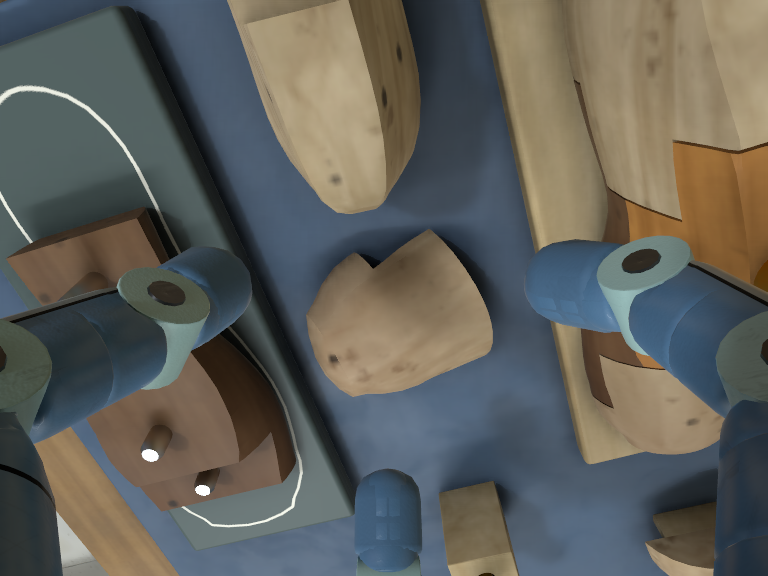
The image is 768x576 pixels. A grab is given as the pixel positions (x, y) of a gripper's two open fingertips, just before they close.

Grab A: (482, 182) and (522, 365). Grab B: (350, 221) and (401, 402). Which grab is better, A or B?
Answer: B

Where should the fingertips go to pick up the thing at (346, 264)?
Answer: [[286, 322], [515, 305]]

